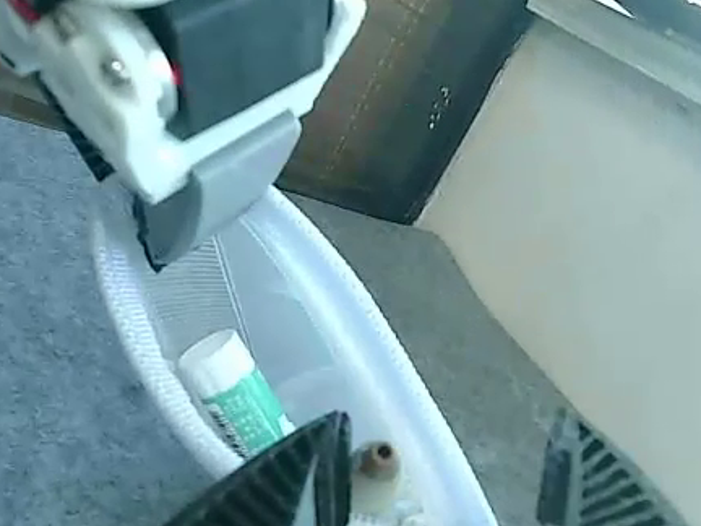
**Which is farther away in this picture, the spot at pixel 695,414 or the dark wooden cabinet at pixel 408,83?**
the dark wooden cabinet at pixel 408,83

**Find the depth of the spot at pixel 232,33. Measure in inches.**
about 4.5 in

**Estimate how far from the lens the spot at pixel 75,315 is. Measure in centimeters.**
about 38.2 cm

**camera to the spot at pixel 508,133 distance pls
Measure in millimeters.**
about 681 mm

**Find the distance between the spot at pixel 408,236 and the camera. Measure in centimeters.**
about 72.4 cm

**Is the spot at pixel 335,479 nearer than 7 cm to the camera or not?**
no

